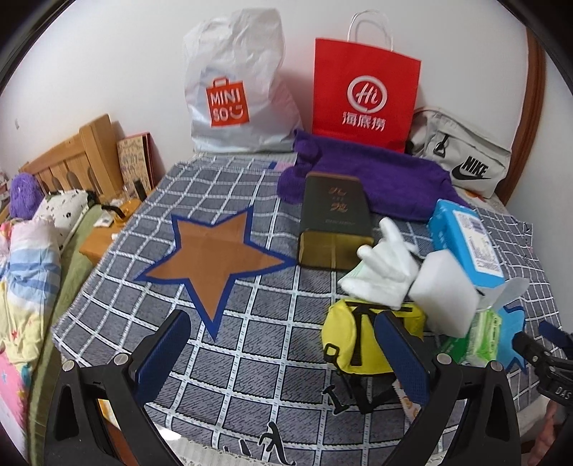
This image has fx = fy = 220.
(1) Compared with the point at [374, 353], is the point at [335, 239] closer to the camera? Yes or no?
Solution: No.
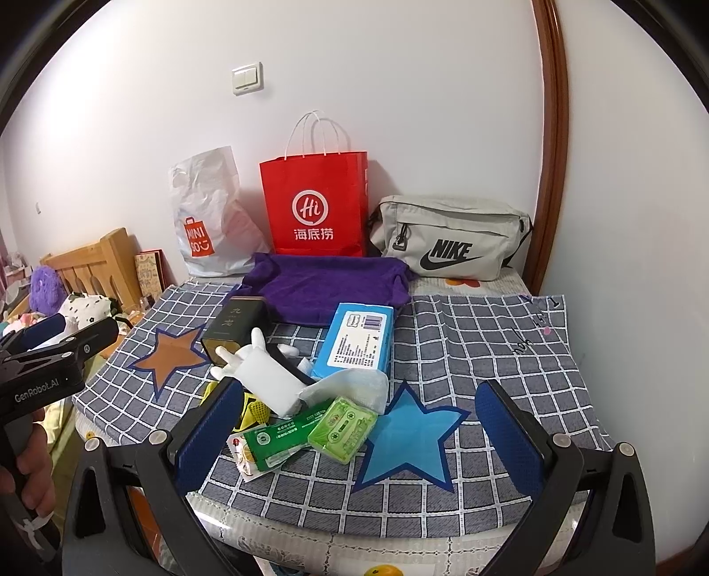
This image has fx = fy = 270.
(2) Compared with the point at [262, 309], is the point at [437, 381] closer to the camera? Yes or no?
Solution: Yes.
